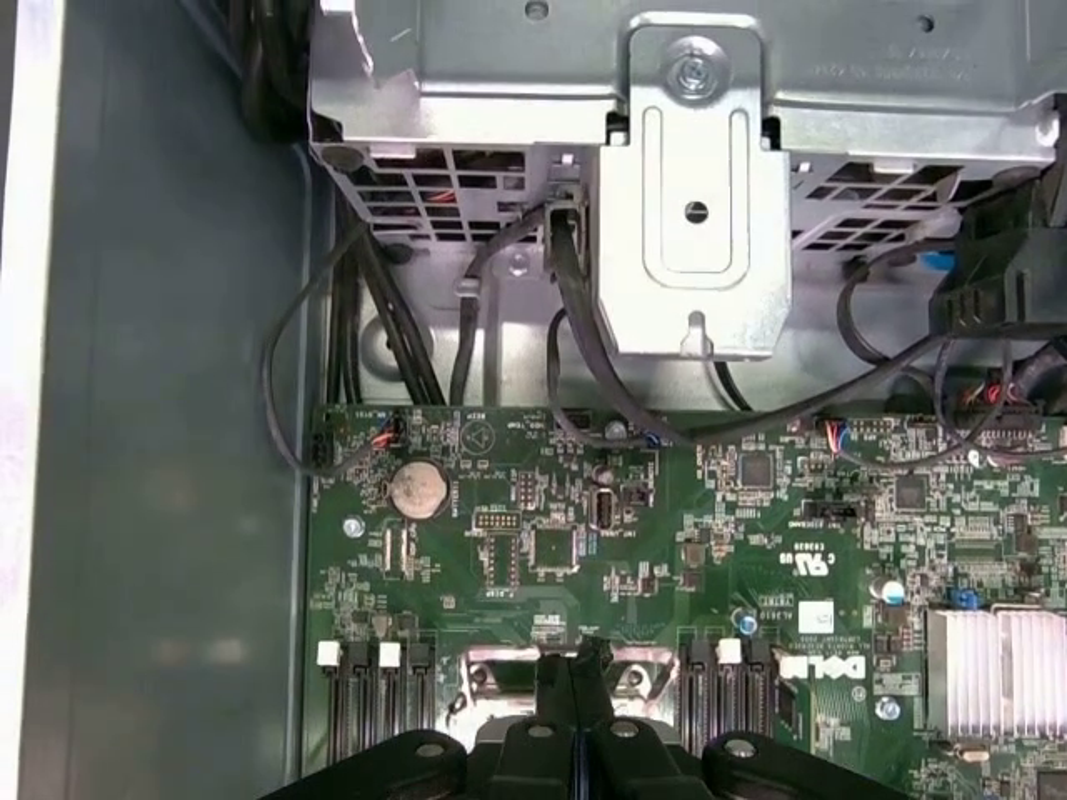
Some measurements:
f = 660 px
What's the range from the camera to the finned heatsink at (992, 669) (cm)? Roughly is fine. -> 23
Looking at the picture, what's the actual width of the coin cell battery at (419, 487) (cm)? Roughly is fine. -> 2
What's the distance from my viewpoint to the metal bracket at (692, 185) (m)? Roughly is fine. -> 0.17
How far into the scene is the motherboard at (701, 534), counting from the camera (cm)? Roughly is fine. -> 24
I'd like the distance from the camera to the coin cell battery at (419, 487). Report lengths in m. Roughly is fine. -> 0.24
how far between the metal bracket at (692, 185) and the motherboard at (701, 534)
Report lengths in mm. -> 130
